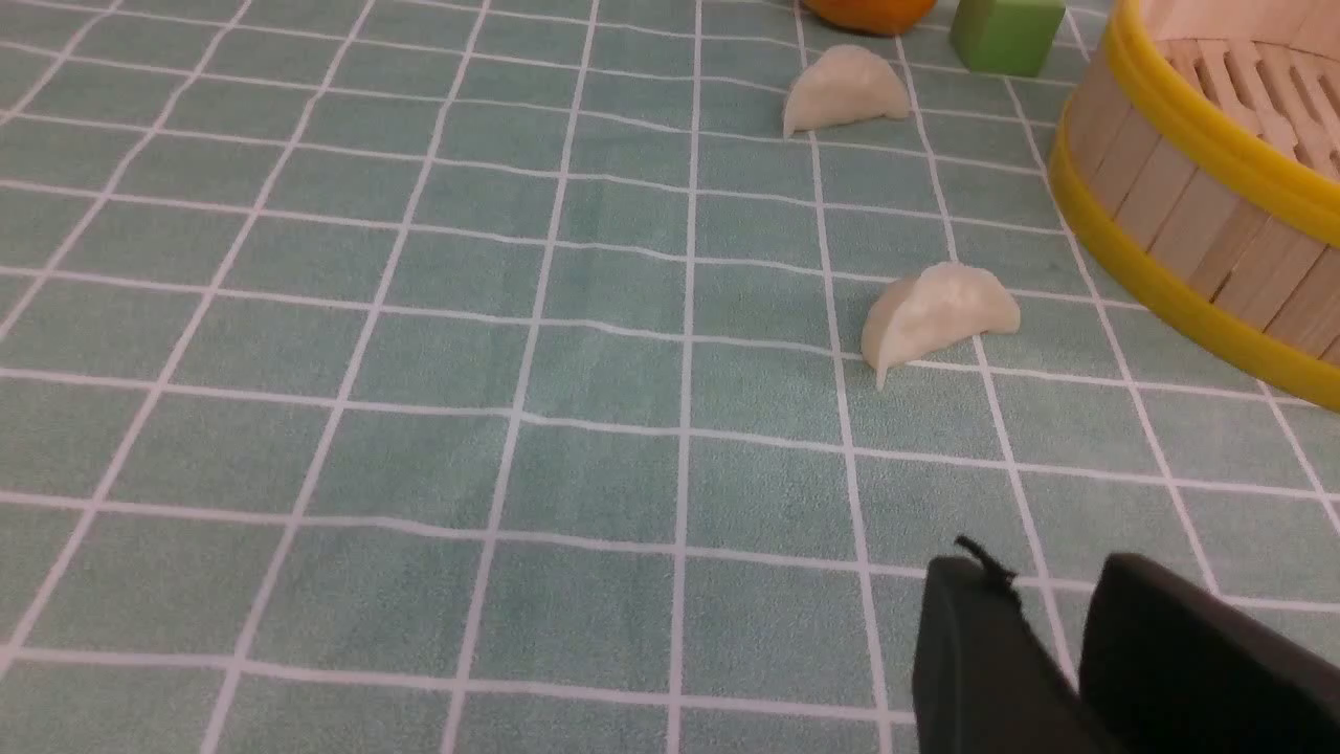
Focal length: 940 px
the dumpling at column 849, row 90 aperture needed	0.03 metres
